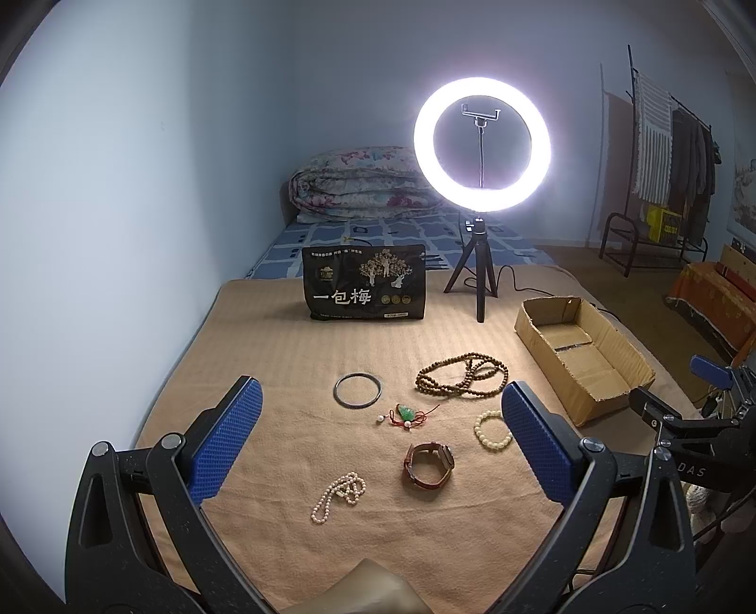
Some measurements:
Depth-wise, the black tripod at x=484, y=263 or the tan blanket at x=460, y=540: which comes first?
The nearer to the camera, of the black tripod at x=484, y=263 and the tan blanket, is the tan blanket.
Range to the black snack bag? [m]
Along the camera's viewing axis, the black snack bag is 0.554 m out.
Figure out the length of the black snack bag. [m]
The overall length of the black snack bag works out to 0.233 m.
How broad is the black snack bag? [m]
The width across the black snack bag works out to 0.140 m.
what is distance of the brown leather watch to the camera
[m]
The range from the camera to the brown leather watch is 0.300 m.
